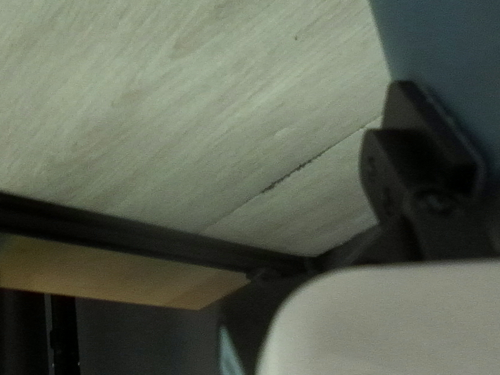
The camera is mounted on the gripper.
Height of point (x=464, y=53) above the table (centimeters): 14.2
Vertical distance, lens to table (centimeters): 21.8
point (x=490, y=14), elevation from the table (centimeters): 13.8
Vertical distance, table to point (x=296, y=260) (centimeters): 0.0
